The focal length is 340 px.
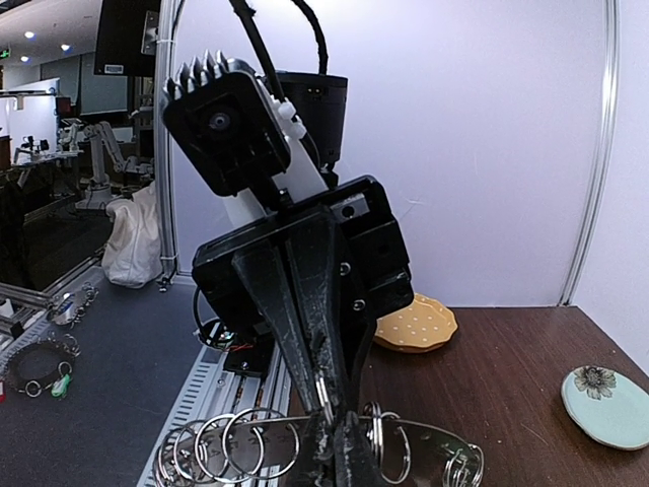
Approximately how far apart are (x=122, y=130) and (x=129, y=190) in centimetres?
515.3

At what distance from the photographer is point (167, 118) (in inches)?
4.04

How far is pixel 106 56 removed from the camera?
0.577 metres

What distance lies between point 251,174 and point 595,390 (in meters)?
0.636

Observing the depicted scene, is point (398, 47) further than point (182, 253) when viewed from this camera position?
No

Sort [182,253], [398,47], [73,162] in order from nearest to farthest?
[398,47] → [182,253] → [73,162]

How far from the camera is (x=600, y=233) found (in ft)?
2.199

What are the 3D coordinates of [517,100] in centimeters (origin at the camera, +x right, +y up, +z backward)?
(41.2, 30.5, -63.2)

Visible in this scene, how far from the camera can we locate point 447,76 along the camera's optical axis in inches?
24.49

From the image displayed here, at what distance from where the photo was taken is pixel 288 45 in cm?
59.7

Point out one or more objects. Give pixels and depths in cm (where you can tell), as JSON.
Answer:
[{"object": "yellow plate", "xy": [416, 328], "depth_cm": 61.4}, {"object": "keyring", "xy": [232, 443]}]

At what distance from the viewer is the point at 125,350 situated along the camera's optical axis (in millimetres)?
486

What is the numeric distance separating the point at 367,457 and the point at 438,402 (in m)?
0.452

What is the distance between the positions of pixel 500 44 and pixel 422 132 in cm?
27.5

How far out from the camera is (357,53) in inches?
23.99

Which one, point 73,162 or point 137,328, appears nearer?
point 137,328

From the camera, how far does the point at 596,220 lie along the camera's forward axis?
68.7 centimetres

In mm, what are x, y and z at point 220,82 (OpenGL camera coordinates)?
(-35, 52, -101)
